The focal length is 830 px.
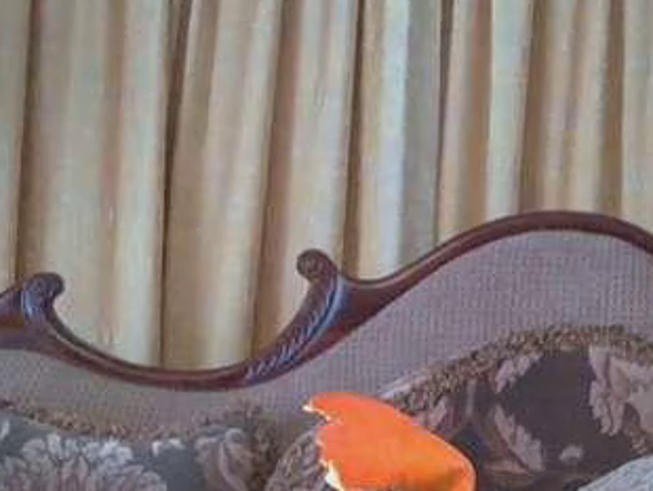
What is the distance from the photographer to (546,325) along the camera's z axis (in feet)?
4.54

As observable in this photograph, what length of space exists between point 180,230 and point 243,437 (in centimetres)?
90.0

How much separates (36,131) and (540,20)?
1370mm

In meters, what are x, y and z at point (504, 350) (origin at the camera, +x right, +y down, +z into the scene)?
(0.306, 0.181, 1.386)

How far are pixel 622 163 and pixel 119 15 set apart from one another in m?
1.39

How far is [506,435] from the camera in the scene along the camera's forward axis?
133.3 cm

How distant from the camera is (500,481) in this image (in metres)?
1.31

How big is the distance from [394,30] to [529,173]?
1.675 feet

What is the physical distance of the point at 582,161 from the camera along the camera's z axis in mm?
2171

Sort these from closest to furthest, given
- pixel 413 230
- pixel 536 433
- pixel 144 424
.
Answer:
1. pixel 536 433
2. pixel 144 424
3. pixel 413 230

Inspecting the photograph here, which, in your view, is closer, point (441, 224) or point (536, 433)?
point (536, 433)

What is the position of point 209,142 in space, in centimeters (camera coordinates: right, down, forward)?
(-30.5, -27.1, 229.0)

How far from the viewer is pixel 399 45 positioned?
85.86 inches

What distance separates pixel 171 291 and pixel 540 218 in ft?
3.51

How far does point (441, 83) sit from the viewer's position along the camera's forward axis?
2.21 metres

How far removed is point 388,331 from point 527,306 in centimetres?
27.9

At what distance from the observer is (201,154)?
228.9 cm

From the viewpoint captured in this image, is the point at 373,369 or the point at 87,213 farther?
the point at 87,213

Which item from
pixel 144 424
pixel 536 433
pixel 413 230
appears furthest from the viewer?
pixel 413 230

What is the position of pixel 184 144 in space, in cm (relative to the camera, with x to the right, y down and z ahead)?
(-37.0, -26.3, 228.2)

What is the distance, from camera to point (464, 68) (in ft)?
7.23

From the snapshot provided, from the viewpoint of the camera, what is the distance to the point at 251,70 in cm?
226.1

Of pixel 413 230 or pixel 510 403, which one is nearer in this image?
pixel 510 403
